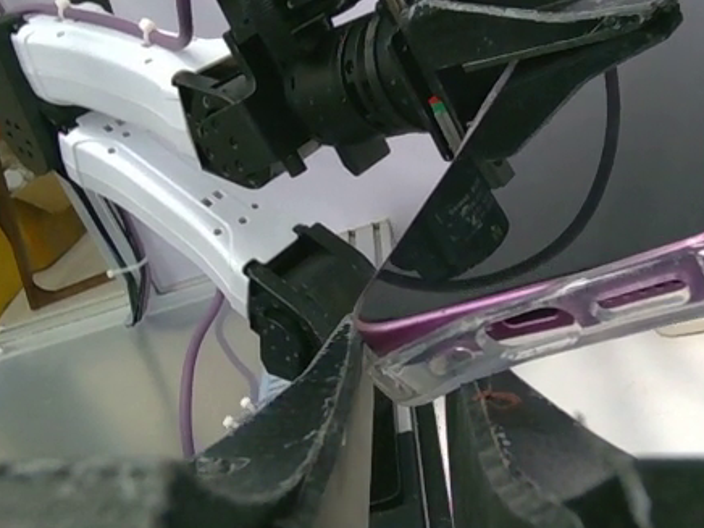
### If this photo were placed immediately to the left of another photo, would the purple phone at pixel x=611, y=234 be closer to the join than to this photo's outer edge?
yes

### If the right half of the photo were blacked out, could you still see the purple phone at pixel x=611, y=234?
no

